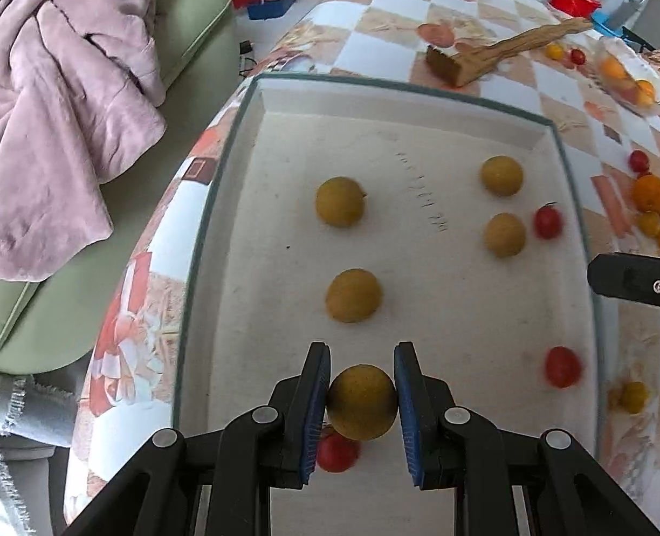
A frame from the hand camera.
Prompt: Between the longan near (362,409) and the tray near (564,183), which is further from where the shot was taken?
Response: the tray

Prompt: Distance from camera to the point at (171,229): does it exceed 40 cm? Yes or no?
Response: no

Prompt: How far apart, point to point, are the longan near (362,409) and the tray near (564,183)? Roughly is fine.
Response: about 19 cm

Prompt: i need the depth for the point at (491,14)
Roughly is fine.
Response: about 30 cm

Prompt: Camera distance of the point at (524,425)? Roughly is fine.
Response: about 15 cm

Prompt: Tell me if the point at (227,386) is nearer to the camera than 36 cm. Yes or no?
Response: yes

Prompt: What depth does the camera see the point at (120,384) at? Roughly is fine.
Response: about 16 cm

